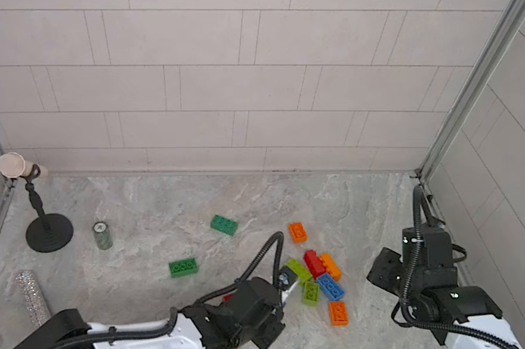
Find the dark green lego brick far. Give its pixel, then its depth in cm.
(218, 223), 108.7 cm
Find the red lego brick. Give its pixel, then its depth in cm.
(318, 268), 98.8 cm
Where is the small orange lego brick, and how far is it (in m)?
(298, 235), 1.063 m
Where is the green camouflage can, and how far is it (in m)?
(101, 230), 1.008 m
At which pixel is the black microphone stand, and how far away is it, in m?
(51, 233), 1.066 m
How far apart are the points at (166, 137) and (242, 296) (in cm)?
61.6
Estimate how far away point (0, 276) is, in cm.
100.0
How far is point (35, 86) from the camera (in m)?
1.033
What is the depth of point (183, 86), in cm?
104.1
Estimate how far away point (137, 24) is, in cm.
92.2
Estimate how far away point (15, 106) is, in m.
1.077
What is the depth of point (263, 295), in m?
0.648
